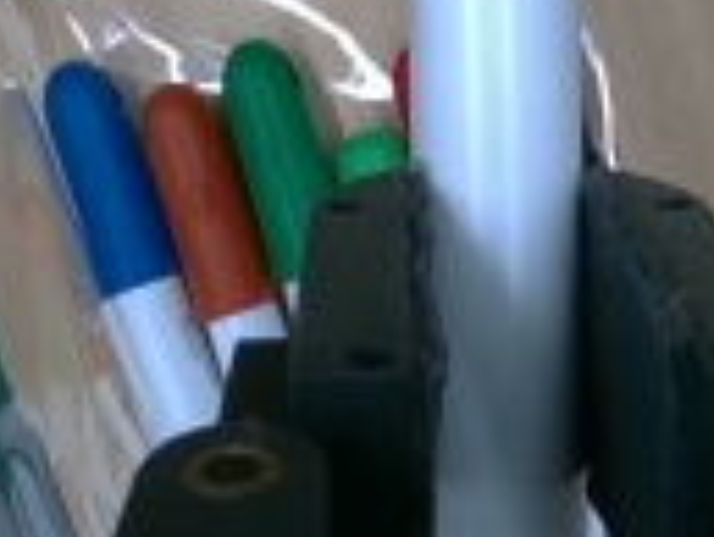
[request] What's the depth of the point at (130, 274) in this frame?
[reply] 23.2 centimeters.
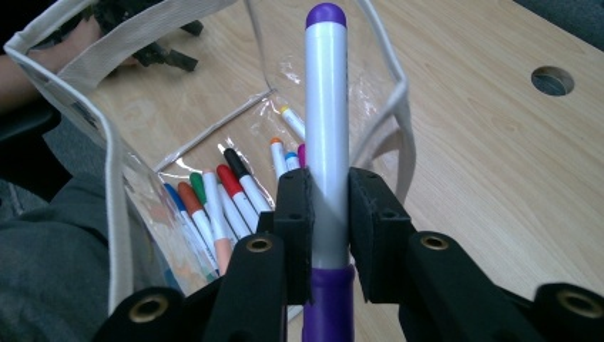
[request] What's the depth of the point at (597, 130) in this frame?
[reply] 36.2 centimeters.
